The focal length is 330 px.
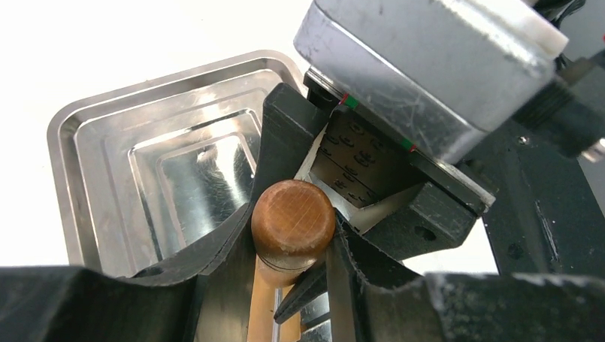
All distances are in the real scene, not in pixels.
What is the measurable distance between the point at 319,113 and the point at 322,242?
0.042 metres

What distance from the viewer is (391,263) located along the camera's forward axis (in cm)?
8.2

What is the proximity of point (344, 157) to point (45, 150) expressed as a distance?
322 millimetres

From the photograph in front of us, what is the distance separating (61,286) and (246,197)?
0.921 ft

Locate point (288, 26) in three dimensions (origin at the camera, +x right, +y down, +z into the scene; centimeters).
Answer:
(-1.8, -18.0, 40.7)

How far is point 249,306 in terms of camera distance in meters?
0.121

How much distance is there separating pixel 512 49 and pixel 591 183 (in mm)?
413

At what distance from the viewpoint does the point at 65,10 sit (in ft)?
1.280

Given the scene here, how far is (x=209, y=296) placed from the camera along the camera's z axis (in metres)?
0.073

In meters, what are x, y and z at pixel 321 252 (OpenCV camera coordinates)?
(0.006, 0.027, 0.106)

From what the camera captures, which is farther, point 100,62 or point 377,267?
point 100,62

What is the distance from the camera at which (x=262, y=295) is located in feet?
0.576

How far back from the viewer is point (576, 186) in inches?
13.58

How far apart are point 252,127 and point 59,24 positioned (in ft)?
0.870

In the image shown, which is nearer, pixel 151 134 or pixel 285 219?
pixel 285 219

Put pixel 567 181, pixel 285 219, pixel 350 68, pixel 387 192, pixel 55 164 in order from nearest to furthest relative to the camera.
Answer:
pixel 350 68
pixel 285 219
pixel 387 192
pixel 55 164
pixel 567 181

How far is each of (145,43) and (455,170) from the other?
0.387 meters

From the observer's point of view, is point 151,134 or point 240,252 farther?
point 151,134

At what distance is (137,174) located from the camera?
313mm

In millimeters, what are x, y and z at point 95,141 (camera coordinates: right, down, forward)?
(-207, -29, 323)

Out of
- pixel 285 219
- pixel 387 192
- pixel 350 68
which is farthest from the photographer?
pixel 387 192

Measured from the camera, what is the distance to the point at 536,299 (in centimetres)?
3.1

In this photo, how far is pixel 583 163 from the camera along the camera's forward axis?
359mm
